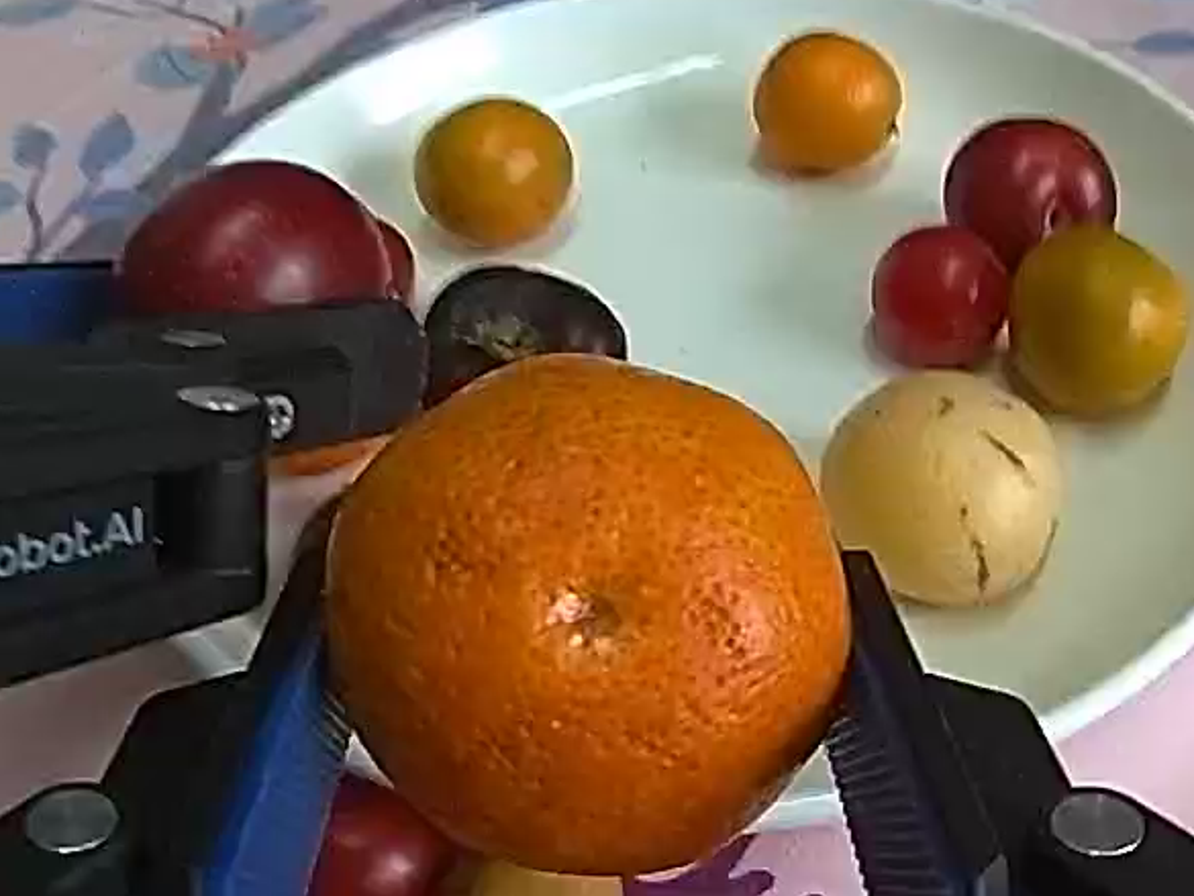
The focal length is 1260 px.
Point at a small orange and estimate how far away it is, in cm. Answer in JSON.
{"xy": [825, 105], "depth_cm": 30.5}
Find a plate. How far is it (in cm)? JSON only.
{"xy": [735, 270], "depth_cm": 29.8}
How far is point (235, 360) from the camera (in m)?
0.133
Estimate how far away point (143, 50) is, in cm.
44.1
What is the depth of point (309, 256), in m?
0.169
